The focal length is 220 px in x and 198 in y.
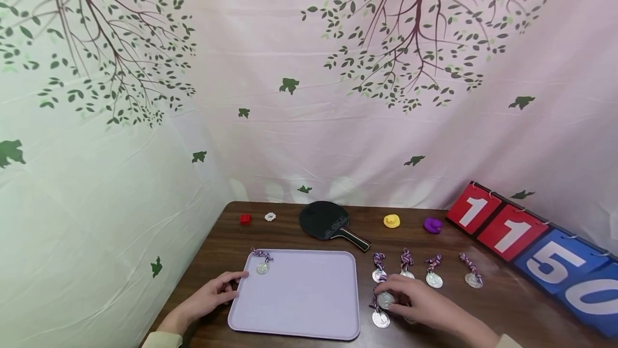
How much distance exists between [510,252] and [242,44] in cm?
81.1

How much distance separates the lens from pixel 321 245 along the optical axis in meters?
0.650

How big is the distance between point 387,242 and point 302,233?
9.85 inches

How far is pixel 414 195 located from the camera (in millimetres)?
709

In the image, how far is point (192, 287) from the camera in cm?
59.2

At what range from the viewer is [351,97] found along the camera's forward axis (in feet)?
1.670

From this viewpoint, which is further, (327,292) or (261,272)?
(261,272)

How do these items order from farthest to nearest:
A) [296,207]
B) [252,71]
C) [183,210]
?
[296,207]
[183,210]
[252,71]

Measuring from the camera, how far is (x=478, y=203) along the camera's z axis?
586mm

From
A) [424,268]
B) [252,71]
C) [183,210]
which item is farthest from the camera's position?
[183,210]

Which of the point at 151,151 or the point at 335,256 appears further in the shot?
the point at 335,256

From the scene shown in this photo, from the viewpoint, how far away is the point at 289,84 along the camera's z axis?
1.623 ft

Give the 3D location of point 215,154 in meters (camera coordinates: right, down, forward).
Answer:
(-0.285, -0.066, 0.702)

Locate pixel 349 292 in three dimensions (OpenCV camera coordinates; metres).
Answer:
(0.106, 0.317, 0.535)

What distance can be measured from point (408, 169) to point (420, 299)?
0.344 meters

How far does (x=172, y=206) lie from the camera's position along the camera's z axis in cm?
60.0

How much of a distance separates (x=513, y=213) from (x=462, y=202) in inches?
4.38

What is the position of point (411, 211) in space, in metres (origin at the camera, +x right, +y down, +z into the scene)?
(0.352, 0.139, 0.740)

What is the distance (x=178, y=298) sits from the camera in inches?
22.49

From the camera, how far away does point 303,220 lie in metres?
0.747

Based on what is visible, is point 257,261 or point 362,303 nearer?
point 362,303

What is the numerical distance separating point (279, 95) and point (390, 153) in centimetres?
32.6

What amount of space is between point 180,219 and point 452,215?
0.792 meters
